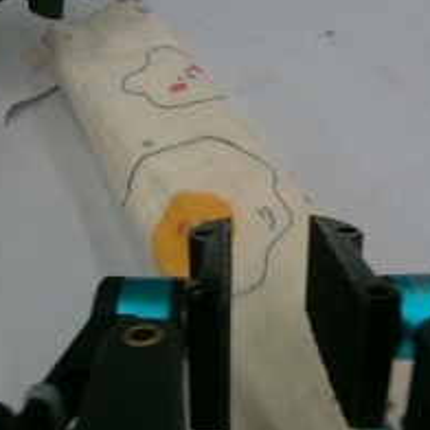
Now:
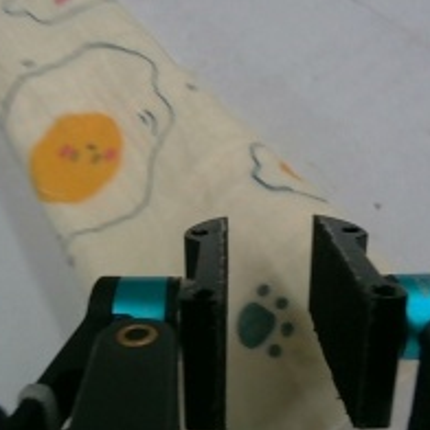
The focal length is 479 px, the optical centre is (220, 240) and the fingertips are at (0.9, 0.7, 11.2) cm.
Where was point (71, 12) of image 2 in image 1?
[188, 103]
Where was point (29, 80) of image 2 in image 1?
[147, 158]
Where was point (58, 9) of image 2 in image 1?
[174, 97]
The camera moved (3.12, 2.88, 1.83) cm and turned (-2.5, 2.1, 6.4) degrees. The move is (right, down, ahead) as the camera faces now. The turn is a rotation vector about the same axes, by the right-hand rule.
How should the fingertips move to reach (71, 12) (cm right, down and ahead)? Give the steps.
Same point in image 1: (188, 103)
Lens distortion: small
Corrected for the turn = (188, 103) rotated by (2.5, -2.1, -6.4) degrees = (153, 85)
Disparity in x = 153 - 71 = 82 px
Pixels from centre = 153 - 220 = -67 px
Depth = (focal length * move right - pixels from centre * move ahead) / disparity = (479 * 3.12 - (-67) * 1.83) / 82 = (1494.48 - (-122.61)) / 82 = 1617.09 / 82 = 19.7 cm
Right of the camera = (x - centre x) * depth / focal length = (71 - 220) * 19.7 / 479 = -6.1 cm
Down from the camera = (y - centre y) * depth / focal length = (12 - 240) * 19.7 / 479 = -9.4 cm
From the fingertips = (right, down, depth) - fingertips = (-6.1, -9.4, 19.7) - (0.9, 0.7, 11.2) = (-7.0, -10.1, 8.5) cm
Is that point where the fingertips would close? no
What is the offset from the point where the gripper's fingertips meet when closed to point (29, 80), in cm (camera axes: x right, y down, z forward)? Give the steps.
Same point in image 1: (147, 158)
Lens distortion: small
Corrected for the turn = (147, 158) rotated by (2.5, -2.1, -6.4) degrees = (118, 146)
Disparity in x = 118 - 29 = 89 px
Pixels from centre = 118 - 220 = -102 px
Depth = (focal length * move right - pixels from centre * move ahead) / disparity = (479 * 3.12 - (-102) * 1.83) / 89 = (1494.48 - (-186.66)) / 89 = 1681.14 / 89 = 18.9 cm
Right of the camera = (x - centre x) * depth / focal length = (29 - 220) * 18.9 / 479 = -7.5 cm
Down from the camera = (y - centre y) * depth / focal length = (80 - 240) * 18.9 / 479 = -6.3 cm
From the fingertips = (right, down, depth) - fingertips = (-7.5, -6.3, 18.9) - (0.9, 0.7, 11.2) = (-8.4, -7.0, 7.7) cm
Is that point where the fingertips would close? no
